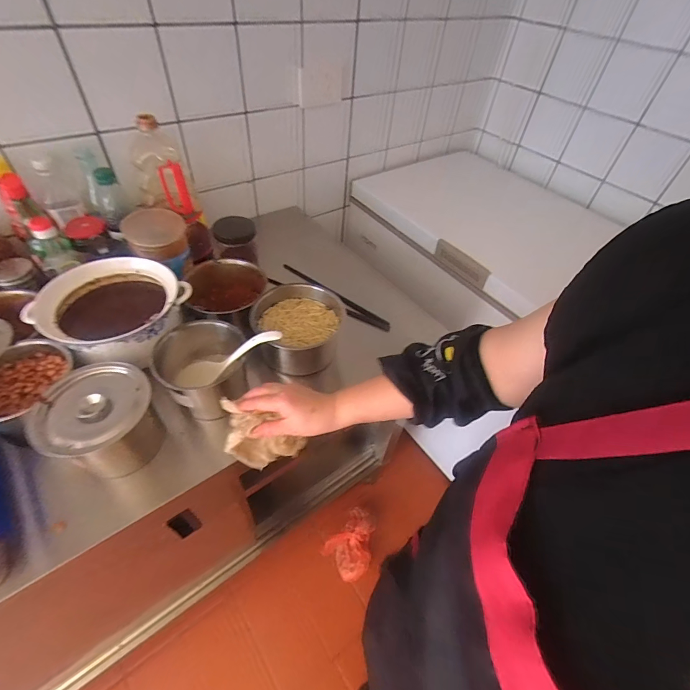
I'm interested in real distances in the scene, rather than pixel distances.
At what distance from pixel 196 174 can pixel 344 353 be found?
0.513m

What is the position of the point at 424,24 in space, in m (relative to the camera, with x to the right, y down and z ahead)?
(0.173, -0.695, 0.785)

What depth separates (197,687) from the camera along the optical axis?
0.914 metres

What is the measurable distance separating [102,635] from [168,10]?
1.197 metres

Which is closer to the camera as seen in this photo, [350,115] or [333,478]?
[350,115]

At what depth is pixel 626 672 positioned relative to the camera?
15.5 centimetres

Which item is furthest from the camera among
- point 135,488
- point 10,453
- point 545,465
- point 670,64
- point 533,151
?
point 533,151

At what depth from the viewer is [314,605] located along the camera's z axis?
3.388 feet

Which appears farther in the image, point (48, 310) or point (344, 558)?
point (344, 558)

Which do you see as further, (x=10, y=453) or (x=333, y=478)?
(x=333, y=478)

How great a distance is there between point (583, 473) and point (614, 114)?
996 millimetres

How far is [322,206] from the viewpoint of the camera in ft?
3.432

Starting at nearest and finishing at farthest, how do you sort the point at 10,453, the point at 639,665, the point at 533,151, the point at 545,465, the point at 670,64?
the point at 639,665 < the point at 545,465 < the point at 10,453 < the point at 670,64 < the point at 533,151

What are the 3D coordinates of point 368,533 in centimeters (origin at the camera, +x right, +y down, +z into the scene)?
(7.3, 57.1, 109.8)

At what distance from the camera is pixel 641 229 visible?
0.741 feet

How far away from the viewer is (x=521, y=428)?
9.32 inches

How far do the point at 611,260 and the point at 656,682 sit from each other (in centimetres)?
21.7

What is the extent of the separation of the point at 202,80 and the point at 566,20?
0.802 m

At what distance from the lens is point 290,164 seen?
88.7 centimetres

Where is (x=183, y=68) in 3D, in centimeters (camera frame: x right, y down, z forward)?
(-27.6, -47.3, 62.0)

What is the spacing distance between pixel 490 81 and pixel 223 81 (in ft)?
2.294

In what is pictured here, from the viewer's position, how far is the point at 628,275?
23.7 centimetres

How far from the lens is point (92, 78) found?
566 millimetres
